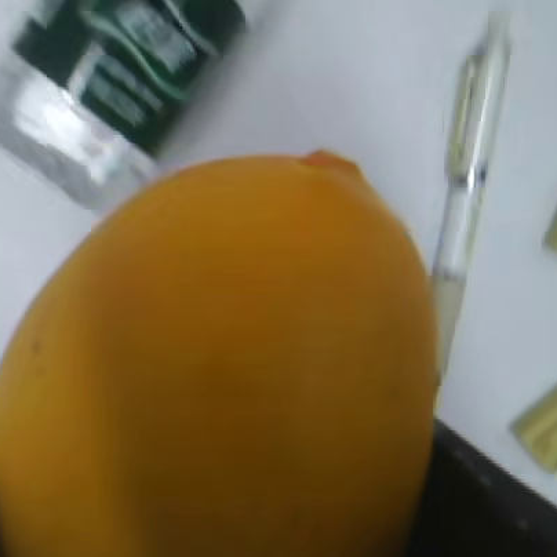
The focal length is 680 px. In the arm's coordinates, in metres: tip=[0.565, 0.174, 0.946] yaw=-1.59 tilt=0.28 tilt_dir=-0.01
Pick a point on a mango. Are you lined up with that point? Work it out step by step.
Mango: at (214, 396)
Spot straight below the gripper: (195, 473)
Offset right in the picture ≈ 0.002 m
Offset up in the picture ≈ 0.024 m
Picture right, in the arm's axes = (cos(yaw), sin(yaw)) = (cos(-1.59), sin(-1.59)) = (-0.019, -1.000)
Picture up, in the arm's axes = (-sin(yaw), cos(yaw)) = (1.000, -0.019)
Move = offset right · picture right + offset up · picture up = 0.002 · (-0.019, -1.000) + 0.024 · (1.000, -0.019) = (0.024, -0.002) m
Target = tip + move = (0.565, 0.174) + (0.024, -0.002) = (0.589, 0.172) m
Distance to move = √(0.024² + (-0.002)²) = 0.024 m
Lined up (within 0.02 m)? 0.024 ≥ 0.02, so no
